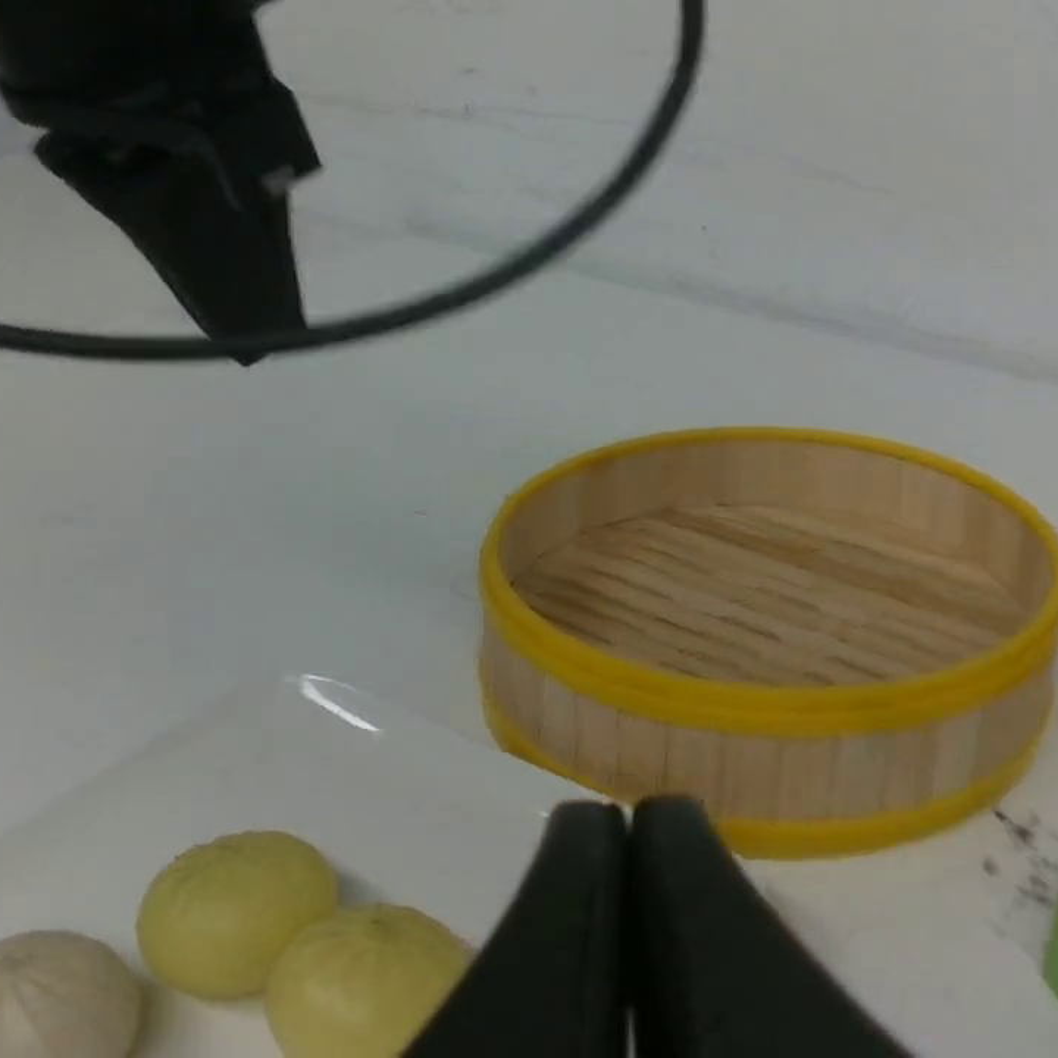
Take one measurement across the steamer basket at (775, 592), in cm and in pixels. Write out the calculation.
Actual span ≈ 19.7 cm
Opposite edges: (483, 600), (1049, 681)
Span in pixels = sqrt((1049 - 483)^2 + (681 - 600)^2) = 572 px
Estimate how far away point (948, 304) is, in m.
0.875
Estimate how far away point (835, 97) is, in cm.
87.7
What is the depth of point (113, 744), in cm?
50.6
